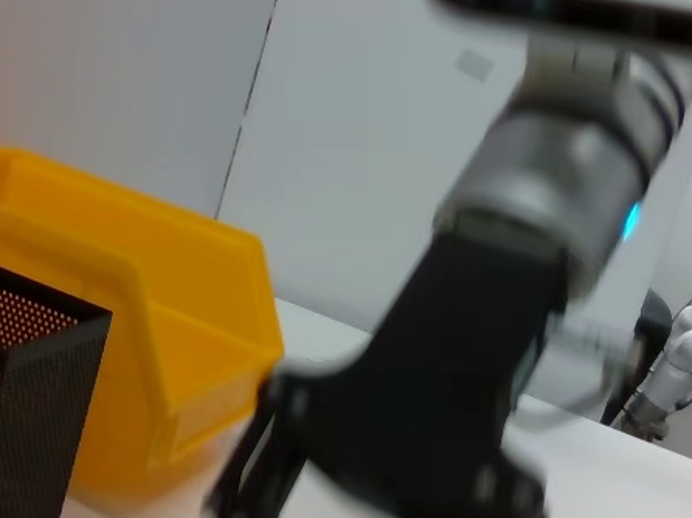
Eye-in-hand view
> Need depth of the surface at (657, 183) from the camera. Measure in millimetres.
856mm.
> Relative to the camera, is the surface at (427, 95) farther off than the surface at (61, 20)?
yes
> Compute the depth of the surface at (503, 44) in camera coordinates. Measure in millimetres.
Roughly 860mm.
